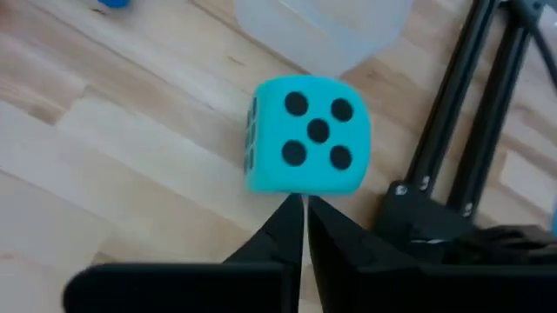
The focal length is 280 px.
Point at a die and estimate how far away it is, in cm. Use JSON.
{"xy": [308, 133], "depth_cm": 18.5}
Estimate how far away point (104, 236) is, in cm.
21.7
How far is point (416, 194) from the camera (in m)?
0.261
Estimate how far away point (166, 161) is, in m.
0.237
